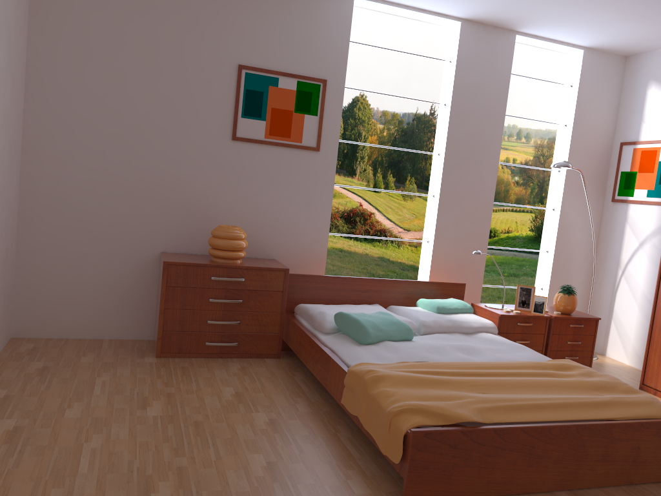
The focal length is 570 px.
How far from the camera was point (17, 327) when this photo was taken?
371cm

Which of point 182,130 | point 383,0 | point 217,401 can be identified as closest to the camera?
point 217,401

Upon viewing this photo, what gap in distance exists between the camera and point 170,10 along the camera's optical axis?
148 inches

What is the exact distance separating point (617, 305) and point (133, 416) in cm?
404

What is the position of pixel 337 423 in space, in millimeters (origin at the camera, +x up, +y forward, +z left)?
(-889, 2893, -34)

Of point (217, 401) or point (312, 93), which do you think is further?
point (312, 93)

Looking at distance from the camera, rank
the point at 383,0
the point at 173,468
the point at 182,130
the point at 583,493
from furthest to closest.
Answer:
the point at 383,0 > the point at 182,130 > the point at 583,493 > the point at 173,468

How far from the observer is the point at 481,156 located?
465 centimetres

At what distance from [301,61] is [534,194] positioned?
3.83 meters

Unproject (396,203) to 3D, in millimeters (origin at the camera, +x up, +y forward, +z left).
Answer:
(516, 6687, -765)

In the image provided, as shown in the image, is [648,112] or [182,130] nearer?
[182,130]

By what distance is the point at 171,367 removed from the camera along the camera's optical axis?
348 centimetres

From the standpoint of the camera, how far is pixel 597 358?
484cm

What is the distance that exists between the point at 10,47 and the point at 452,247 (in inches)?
131

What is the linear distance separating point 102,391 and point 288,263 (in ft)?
5.42

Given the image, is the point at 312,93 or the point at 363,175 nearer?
the point at 312,93

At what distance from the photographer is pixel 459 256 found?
470 cm

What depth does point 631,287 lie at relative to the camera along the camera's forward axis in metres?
4.77

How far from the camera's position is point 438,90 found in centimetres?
661

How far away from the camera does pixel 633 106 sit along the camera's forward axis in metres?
4.87

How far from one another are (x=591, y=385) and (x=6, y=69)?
3448mm

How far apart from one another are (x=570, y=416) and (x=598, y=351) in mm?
2900

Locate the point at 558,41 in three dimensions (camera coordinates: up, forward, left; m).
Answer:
(1.71, 4.74, -1.89)
